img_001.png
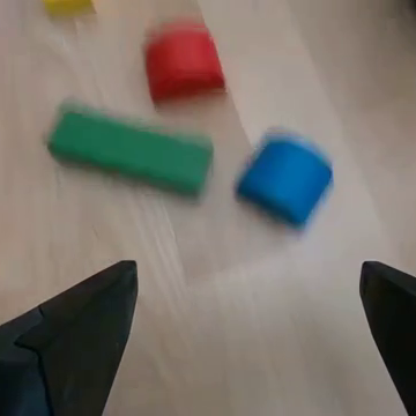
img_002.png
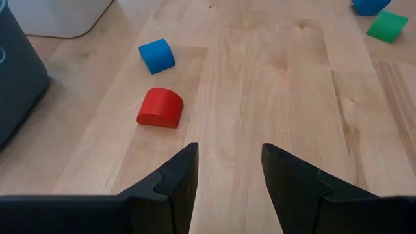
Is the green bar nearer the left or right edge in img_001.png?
Left
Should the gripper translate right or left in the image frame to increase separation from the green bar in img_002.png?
Left
